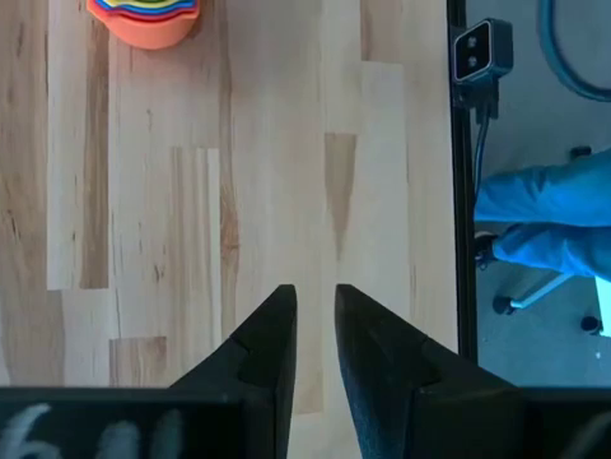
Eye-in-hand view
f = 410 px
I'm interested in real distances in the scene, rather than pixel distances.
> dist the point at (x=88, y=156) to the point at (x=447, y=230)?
0.328 m
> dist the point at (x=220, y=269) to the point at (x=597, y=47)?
1.905 m
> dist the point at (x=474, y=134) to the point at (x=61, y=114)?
0.374 m
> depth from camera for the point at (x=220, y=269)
0.341 m
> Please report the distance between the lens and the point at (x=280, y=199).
0.360 m
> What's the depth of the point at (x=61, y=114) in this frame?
0.309 m
